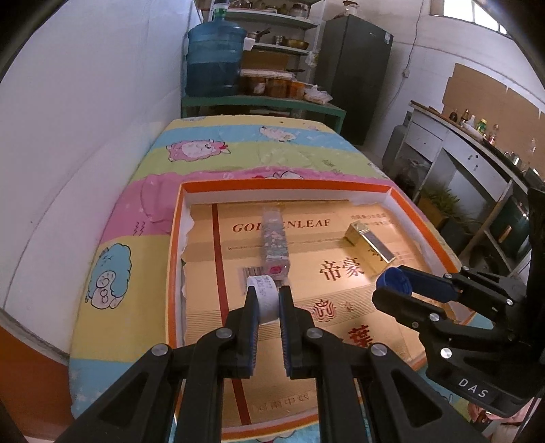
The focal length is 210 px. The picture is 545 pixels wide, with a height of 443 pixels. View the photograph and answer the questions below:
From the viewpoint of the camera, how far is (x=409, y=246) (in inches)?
9.14

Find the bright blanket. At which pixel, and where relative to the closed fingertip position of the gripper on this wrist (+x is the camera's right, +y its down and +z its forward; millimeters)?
(218, 159), offset (-85, -164, 192)

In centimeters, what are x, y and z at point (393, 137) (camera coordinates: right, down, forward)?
(105.5, -85.4, 139.2)

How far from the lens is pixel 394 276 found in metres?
0.137

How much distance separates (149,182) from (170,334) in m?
0.233

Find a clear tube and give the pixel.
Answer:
(274, 244)

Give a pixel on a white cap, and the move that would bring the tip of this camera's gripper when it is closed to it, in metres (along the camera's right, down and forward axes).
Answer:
[266, 300], offset (-0.002, 0.000, -0.018)

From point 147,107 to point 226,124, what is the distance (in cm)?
21.1

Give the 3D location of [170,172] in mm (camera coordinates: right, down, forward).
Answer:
(-151, -100, 281)

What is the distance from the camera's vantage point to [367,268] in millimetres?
195

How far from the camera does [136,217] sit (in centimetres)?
20.8

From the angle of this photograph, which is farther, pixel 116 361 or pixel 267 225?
pixel 267 225

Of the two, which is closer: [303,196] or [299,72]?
[303,196]

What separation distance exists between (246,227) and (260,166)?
144mm

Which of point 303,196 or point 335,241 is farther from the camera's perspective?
point 303,196

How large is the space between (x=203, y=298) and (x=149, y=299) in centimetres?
4.9

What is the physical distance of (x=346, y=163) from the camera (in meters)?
0.389

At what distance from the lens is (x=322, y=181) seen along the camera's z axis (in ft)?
0.820

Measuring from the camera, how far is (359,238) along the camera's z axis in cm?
20.5

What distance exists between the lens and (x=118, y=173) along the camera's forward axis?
234 millimetres
